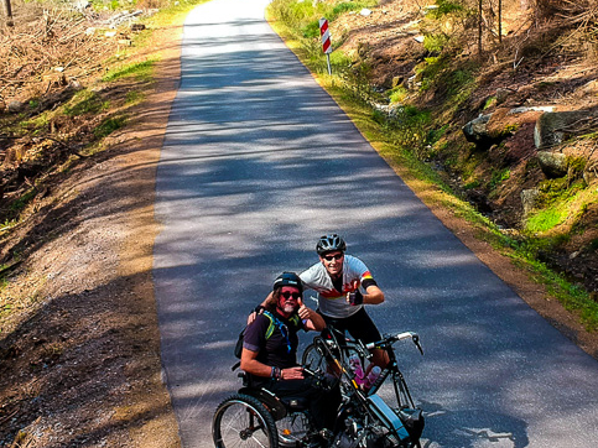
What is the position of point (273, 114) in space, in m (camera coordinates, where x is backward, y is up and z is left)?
(-21.51, 2.51, 0.58)

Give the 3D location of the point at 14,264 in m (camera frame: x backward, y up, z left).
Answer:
(-14.38, -0.64, 4.38)

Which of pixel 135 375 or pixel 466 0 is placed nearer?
pixel 135 375

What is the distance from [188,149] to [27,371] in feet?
29.7

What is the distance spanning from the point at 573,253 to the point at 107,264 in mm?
6791

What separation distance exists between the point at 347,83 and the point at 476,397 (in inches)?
753

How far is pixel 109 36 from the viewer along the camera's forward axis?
127 ft

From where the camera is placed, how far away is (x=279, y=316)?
23.8 feet

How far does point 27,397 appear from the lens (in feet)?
31.7

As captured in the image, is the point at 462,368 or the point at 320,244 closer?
the point at 320,244

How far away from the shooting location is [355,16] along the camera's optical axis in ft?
128

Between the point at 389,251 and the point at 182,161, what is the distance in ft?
21.7

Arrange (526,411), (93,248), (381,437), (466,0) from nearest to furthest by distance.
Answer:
1. (381,437)
2. (526,411)
3. (93,248)
4. (466,0)

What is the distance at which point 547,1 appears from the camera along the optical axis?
82.8ft

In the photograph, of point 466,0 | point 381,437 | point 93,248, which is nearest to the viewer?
point 381,437

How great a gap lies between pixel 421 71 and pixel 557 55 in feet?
17.5

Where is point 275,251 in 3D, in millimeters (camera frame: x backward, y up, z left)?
(-12508, -386, 314)

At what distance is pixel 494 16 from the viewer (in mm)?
28729

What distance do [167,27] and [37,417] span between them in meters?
32.2

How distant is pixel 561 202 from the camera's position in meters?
15.1

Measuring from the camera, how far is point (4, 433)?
30.2ft

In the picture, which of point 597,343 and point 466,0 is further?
point 466,0

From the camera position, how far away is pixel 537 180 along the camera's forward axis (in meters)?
16.3
